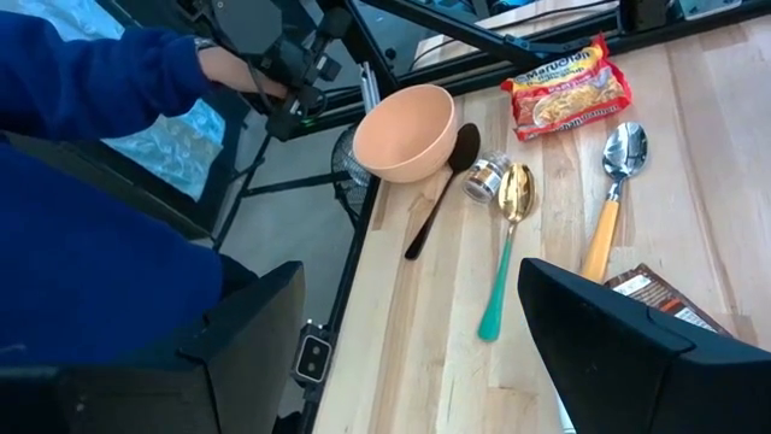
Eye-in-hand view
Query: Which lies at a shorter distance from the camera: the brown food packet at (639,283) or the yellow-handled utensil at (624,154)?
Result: The brown food packet is closer to the camera.
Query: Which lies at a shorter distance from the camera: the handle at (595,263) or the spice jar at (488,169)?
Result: The handle is closer to the camera.
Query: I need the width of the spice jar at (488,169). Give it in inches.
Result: Maybe 1.4 inches.
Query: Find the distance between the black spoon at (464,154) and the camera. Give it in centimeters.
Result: Approximately 52.4 centimeters.
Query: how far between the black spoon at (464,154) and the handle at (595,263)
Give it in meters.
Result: Roughly 0.221 meters in a straight line.
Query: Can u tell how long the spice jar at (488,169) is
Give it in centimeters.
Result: That's around 6.4 centimeters.
